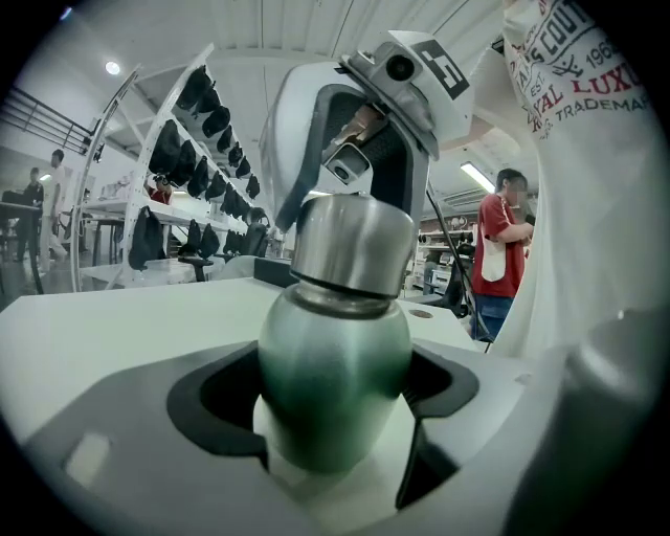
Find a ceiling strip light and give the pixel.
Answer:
(477, 173)

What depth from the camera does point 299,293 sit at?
0.230 feet

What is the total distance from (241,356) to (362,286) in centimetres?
7.1

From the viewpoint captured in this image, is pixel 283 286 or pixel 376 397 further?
pixel 283 286

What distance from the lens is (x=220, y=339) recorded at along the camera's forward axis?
0.528ft

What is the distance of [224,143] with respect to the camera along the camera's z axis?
90.5 cm

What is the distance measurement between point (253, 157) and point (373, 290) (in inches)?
158.51

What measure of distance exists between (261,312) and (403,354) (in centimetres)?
25.4

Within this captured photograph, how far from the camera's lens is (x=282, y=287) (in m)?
0.437

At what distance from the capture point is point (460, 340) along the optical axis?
0.704 feet

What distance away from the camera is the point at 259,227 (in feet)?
3.510

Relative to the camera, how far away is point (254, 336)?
0.610ft

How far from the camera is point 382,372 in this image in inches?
2.35

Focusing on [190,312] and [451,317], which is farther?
[451,317]

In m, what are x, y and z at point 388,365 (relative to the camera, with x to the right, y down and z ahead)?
(0.026, 0.046, 0.061)

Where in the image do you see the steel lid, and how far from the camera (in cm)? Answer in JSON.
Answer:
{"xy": [350, 241], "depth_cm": 6.0}

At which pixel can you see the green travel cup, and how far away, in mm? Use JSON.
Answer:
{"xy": [330, 365], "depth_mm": 57}

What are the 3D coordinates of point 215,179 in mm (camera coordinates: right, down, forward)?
(-859, -623, 920)

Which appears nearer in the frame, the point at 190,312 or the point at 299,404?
the point at 299,404

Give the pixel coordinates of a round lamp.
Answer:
(113, 67)

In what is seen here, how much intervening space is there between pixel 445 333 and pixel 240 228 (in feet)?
6.493
